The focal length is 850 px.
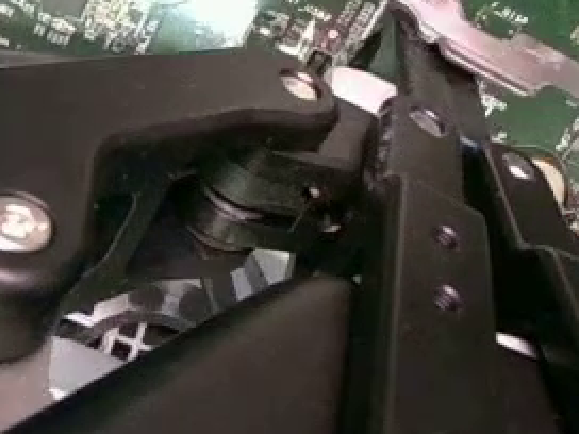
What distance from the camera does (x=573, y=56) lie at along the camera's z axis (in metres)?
0.20

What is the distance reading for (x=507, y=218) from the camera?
0.11 metres

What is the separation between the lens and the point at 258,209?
0.359 feet

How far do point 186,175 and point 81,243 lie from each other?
3.7cm

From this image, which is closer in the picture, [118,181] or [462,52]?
[118,181]

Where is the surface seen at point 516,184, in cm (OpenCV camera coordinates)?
(3.3, -0.5, 12.1)

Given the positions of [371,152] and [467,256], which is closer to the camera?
[467,256]

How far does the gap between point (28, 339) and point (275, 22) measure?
138 millimetres

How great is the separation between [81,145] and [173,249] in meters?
0.03

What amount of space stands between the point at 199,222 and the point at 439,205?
0.03m

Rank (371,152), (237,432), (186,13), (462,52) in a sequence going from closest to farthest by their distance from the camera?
(237,432) < (371,152) < (462,52) < (186,13)

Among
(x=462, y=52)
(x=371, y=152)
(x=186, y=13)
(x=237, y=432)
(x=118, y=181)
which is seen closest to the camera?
(x=237, y=432)

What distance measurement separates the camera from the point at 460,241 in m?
0.09

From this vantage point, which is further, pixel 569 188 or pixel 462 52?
pixel 569 188

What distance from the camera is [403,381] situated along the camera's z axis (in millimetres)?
71

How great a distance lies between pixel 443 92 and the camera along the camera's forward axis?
14.0 cm

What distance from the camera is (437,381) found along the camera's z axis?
0.07 meters

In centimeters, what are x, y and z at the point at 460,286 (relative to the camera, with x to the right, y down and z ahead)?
(1.8, 0.7, 8.6)

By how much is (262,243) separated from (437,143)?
0.03 metres

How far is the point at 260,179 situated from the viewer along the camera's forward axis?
0.11m

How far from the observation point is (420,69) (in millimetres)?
142

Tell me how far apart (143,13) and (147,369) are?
0.465ft

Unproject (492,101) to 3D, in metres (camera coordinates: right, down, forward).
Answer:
(0.050, -0.029, 0.204)
